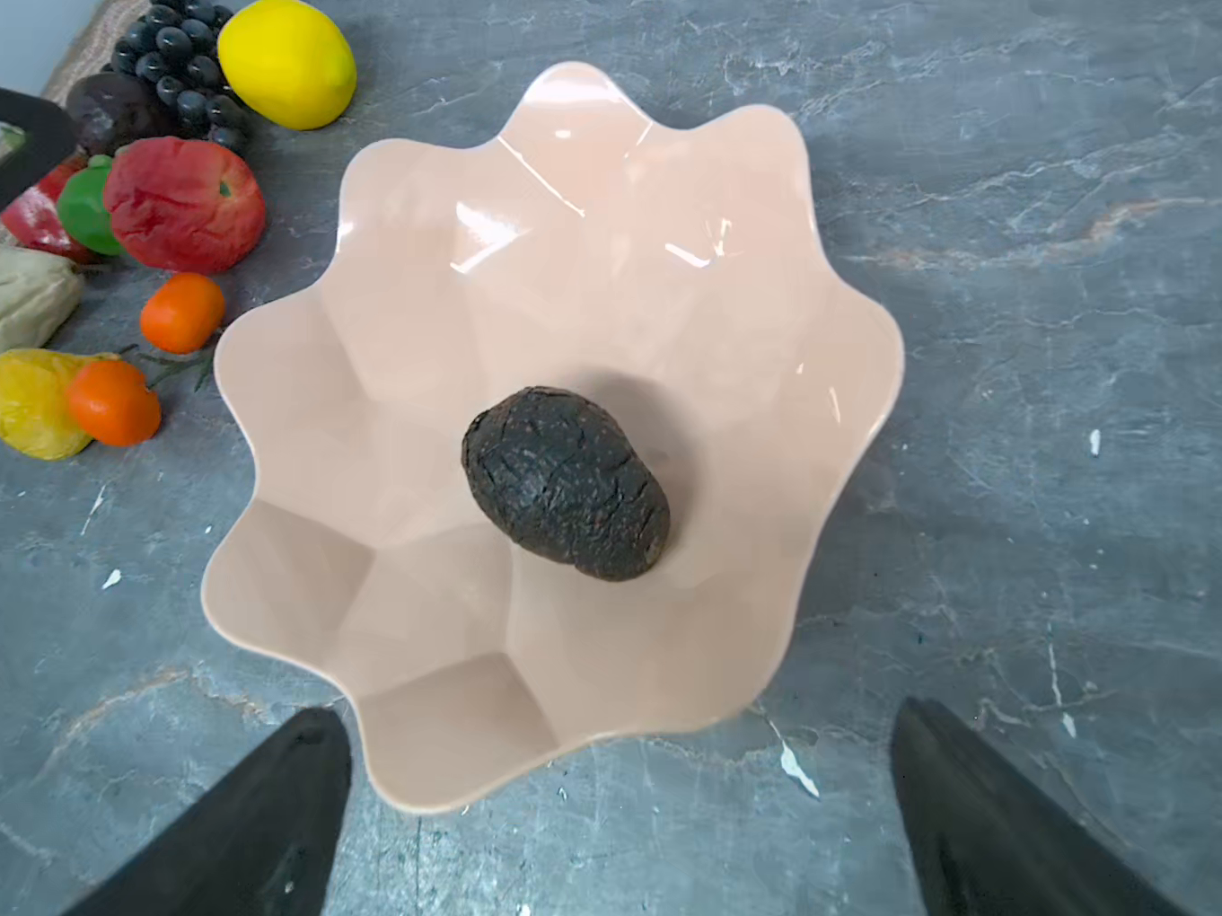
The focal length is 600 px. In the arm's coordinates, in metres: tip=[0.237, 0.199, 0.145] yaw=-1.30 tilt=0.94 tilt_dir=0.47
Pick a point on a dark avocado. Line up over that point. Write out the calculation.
Dark avocado: pixel (566, 481)
Going straight down, the gripper lands at: (682, 720)
Offset right in the image ~ -0.036 m
Offset up in the image ~ 0.065 m
Image right, in the arm's axes = (cos(yaw), sin(yaw)) = (cos(-1.30), sin(-1.30)) = (0.267, -0.964)
Image up, in the arm's axes = (-sin(yaw), cos(yaw)) = (0.964, 0.267)
Move = offset right * image right + offset up * image up = -0.036 * (0.267, -0.964) + 0.065 * (0.964, 0.267) = (0.053, 0.052) m
New position = tip + move = (0.237, 0.199) + (0.053, 0.052) = (0.290, 0.251) m
Length of the move = sqrt(0.053**2 + 0.052**2) = 0.074 m
Already lined up (within 0.02 m)? 0.074 >= 0.02, so no
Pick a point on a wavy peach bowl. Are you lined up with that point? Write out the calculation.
Wavy peach bowl: pixel (615, 246)
Going straight down, the gripper lands at: (682, 720)
Offset right in the image ~ -0.027 m
Offset up in the image ~ 0.178 m
Image right, in the arm's axes = (cos(yaw), sin(yaw)) = (cos(-1.30), sin(-1.30)) = (0.267, -0.964)
Image up, in the arm's axes = (-sin(yaw), cos(yaw)) = (0.964, 0.267)
Move = offset right * image right + offset up * image up = -0.027 * (0.267, -0.964) + 0.178 * (0.964, 0.267) = (0.164, 0.074) m
New position = tip + move = (0.237, 0.199) + (0.164, 0.074) = (0.401, 0.273) m
Length of the move = sqrt(0.164**2 + 0.074**2) = 0.180 m
Lined up (within 0.02 m)? 0.180 >= 0.02, so no
